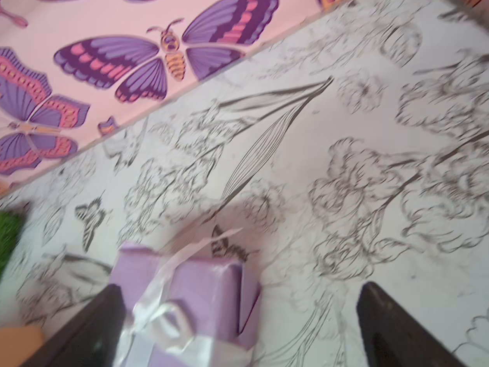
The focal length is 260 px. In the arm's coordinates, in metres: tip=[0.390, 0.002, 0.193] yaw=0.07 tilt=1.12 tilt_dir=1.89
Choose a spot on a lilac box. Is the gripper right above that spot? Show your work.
Lilac box: at (215, 292)
Going straight down, the gripper lands at: (331, 325)
Offset right in the image ≈ -0.070 m
Offset up in the image ≈ 0.018 m
Image right, in the arm's axes = (cos(yaw), sin(yaw)) = (cos(0.07), sin(0.07)) = (0.998, 0.070)
Image up, in the arm's axes = (-sin(yaw), cos(yaw)) = (-0.070, 0.998)
Move = offset right × image right + offset up × image up = -0.070 × (0.998, 0.070) + 0.018 × (-0.070, 0.998) = (-0.071, 0.013) m
Goal = tip + move = (0.390, 0.002) + (-0.071, 0.013) = (0.319, 0.015) m
Distance to move = √((-0.071)² + 0.013²) = 0.072 m
Lined up (within 0.02 m)? 0.072 ≥ 0.02, so no
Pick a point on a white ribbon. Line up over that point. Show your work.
White ribbon: at (158, 324)
Going straight down, the gripper lands at: (331, 325)
Offset right in the image ≈ -0.119 m
Offset up in the image ≈ -0.003 m
Image right, in the arm's axes = (cos(yaw), sin(yaw)) = (cos(0.07), sin(0.07)) = (0.998, 0.070)
Image up, in the arm's axes = (-sin(yaw), cos(yaw)) = (-0.070, 0.998)
Move = offset right × image right + offset up × image up = -0.119 × (0.998, 0.070) + (-0.003) × (-0.070, 0.998) = (-0.119, -0.011) m
Goal = tip + move = (0.390, 0.002) + (-0.119, -0.011) = (0.271, -0.009) m
Distance to move = √((-0.119)² + (-0.011)²) = 0.120 m
Lined up before the move (within 0.02 m)? 0.120 ≥ 0.02, so no
